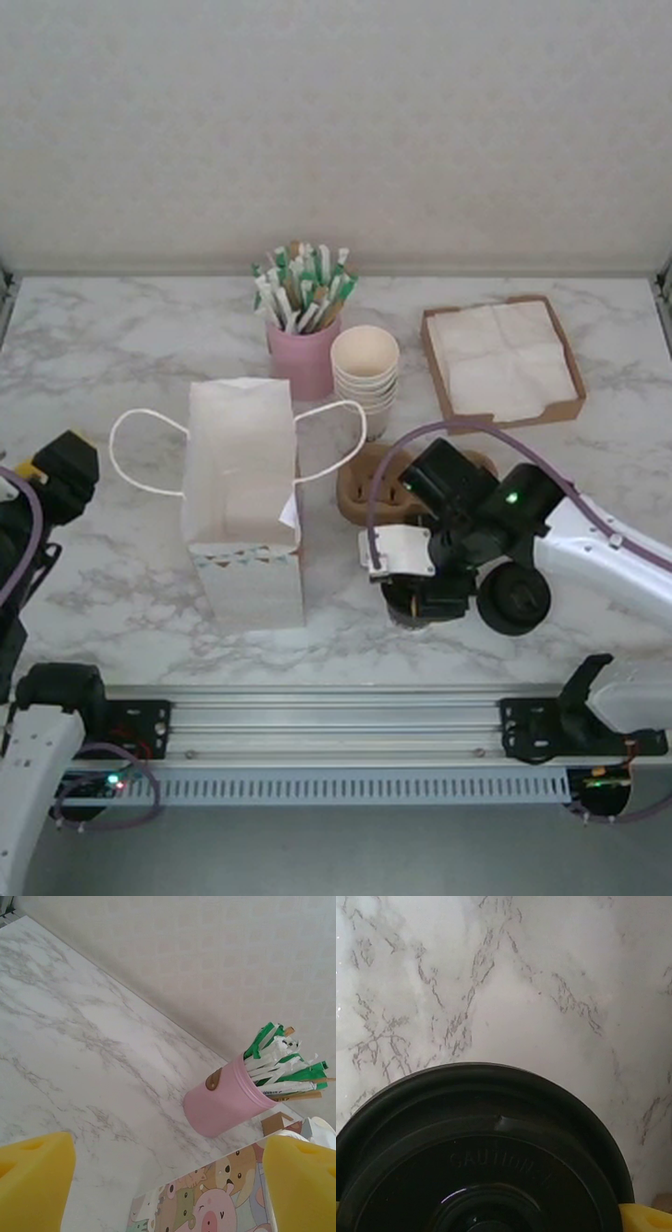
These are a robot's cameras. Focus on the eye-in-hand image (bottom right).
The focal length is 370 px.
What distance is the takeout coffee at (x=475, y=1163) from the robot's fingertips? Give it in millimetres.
Approximately 21 millimetres.
